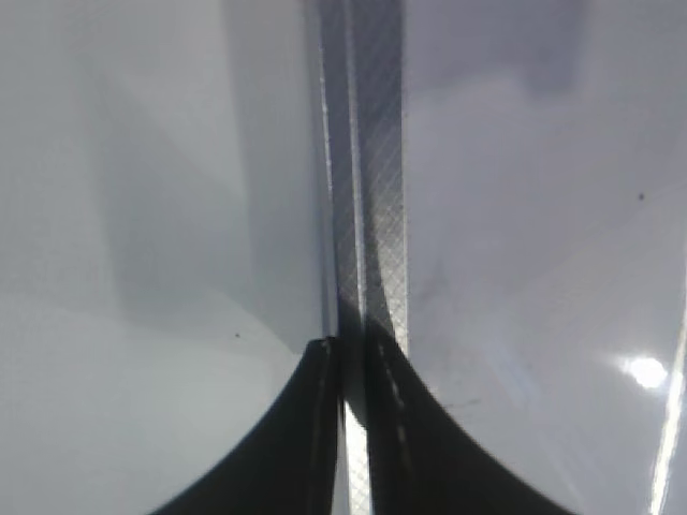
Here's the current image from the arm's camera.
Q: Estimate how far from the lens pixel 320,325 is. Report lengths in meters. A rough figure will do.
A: 0.11 meters.
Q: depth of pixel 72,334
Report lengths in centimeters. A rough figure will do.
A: 11 centimeters.
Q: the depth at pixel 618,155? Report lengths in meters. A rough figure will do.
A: 0.11 meters.
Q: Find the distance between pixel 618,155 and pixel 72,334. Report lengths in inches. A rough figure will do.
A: 5 inches.
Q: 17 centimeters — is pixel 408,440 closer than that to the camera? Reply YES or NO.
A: YES.
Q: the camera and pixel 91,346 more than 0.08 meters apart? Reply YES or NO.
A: YES.
